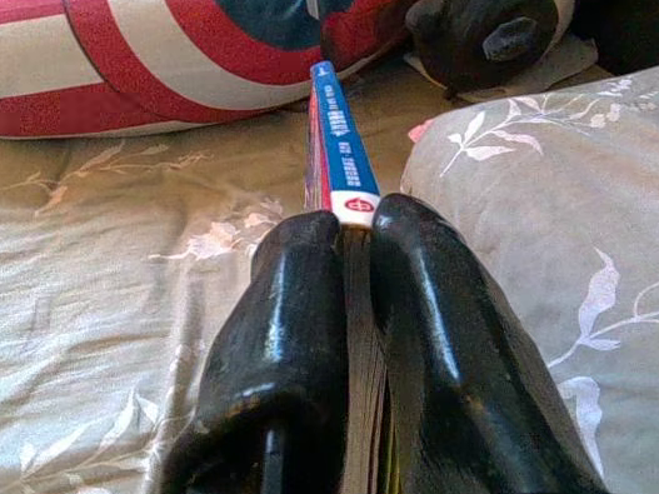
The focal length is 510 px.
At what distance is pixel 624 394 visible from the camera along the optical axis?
1.010 ft

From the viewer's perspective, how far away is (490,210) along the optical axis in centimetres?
43.1

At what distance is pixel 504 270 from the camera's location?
0.402 meters

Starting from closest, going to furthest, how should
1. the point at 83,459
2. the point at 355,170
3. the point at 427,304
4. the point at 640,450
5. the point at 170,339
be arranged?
the point at 427,304 → the point at 355,170 → the point at 640,450 → the point at 83,459 → the point at 170,339

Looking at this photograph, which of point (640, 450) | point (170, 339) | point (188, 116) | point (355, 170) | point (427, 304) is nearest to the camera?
point (427, 304)

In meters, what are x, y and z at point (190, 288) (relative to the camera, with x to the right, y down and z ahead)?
(-0.139, 0.041, 0.499)

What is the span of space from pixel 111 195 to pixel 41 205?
0.263 ft

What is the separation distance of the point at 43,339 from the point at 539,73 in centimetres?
66.9

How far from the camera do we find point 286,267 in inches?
2.74

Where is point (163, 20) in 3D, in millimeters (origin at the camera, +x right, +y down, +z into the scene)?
(-182, -246, 535)

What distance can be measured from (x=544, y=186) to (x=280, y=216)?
0.277 meters

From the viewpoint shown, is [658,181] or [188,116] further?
[188,116]

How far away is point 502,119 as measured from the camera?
48.3cm

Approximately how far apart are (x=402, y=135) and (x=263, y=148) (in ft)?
0.586

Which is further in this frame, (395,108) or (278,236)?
(395,108)

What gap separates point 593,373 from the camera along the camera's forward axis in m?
0.324

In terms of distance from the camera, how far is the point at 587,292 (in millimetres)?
353

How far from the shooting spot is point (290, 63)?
58.2 cm

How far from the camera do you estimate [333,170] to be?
11.9 centimetres

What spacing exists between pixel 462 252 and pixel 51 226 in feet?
1.955

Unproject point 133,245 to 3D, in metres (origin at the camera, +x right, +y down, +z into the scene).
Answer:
(-0.213, -0.002, 0.542)

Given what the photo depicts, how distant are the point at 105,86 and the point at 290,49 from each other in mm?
215

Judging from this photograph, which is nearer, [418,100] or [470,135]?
[470,135]
